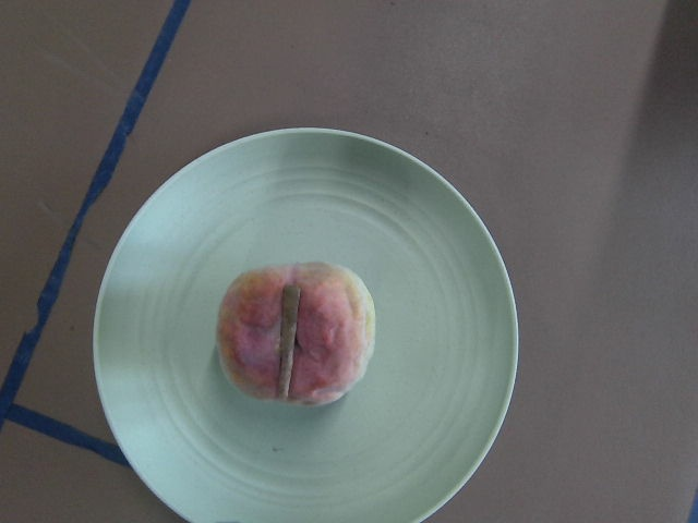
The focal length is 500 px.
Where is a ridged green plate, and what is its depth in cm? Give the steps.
Location: (384, 454)
Edges: (95, 325), (516, 325)
Apparent size = 516 - 95 = 421 px
Real size ~ 22.8 cm
Depth = focal length * real size / apparent size = 500 * 22.8 / 421 = 27.1 cm
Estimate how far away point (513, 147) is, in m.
0.31
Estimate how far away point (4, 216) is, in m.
0.30
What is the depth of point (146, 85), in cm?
31.3
